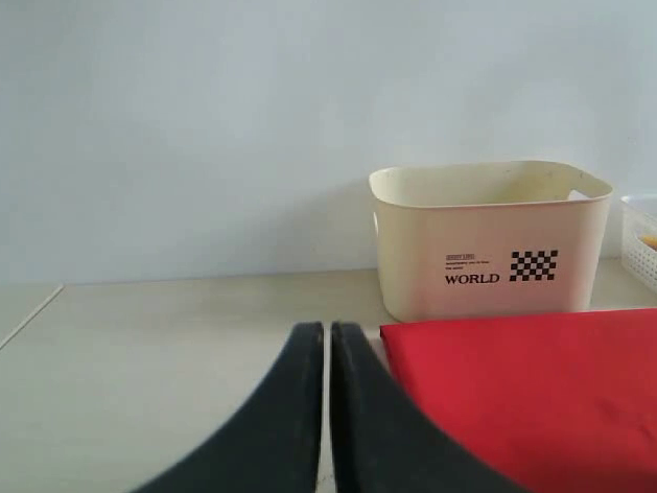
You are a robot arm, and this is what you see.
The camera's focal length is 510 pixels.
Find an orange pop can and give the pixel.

This image doesn't seem to have an orange pop can in it.

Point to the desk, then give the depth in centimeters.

x=149, y=339, 58.6 cm

